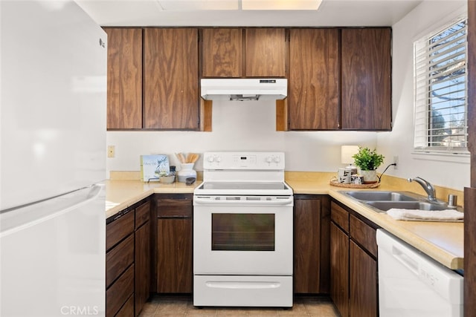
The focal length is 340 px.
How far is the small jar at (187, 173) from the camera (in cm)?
299.4
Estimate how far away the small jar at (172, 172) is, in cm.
295.5
